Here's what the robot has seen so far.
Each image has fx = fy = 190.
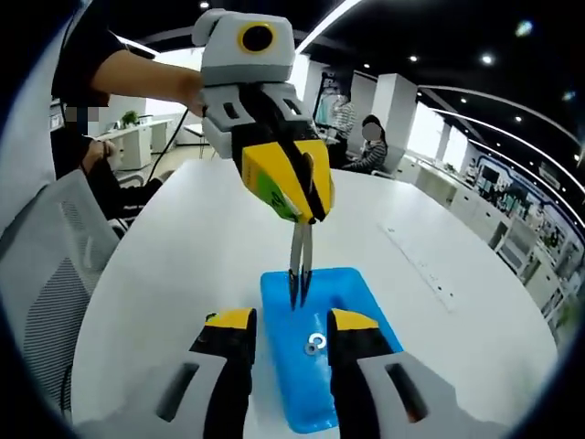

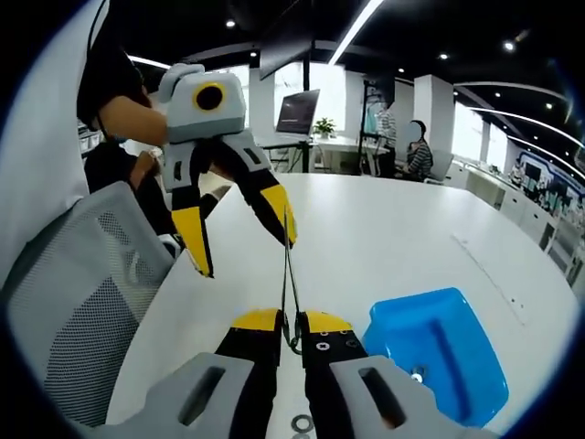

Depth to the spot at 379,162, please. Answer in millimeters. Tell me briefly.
Its depth is about 2196 millimetres.
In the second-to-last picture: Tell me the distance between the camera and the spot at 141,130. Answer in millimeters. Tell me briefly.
About 2110 millimetres from the camera.
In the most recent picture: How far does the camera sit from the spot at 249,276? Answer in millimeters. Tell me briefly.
Approximately 253 millimetres.
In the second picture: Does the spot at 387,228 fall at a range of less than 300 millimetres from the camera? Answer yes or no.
no
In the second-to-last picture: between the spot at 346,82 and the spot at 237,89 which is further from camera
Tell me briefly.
Probably the spot at 346,82.
